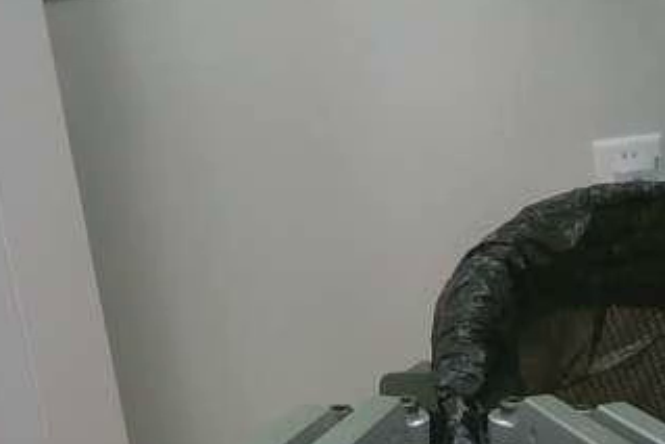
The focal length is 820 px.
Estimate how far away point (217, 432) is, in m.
1.079
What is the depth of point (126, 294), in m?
1.050
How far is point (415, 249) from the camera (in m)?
1.030
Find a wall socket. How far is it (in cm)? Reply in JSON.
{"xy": [634, 157], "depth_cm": 99.4}
